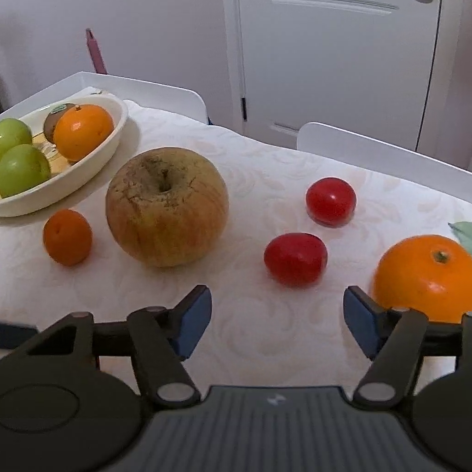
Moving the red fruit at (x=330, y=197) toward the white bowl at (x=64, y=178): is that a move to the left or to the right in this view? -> left
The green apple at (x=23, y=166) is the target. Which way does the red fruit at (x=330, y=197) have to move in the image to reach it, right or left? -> left
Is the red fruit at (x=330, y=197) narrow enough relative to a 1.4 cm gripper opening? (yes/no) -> no
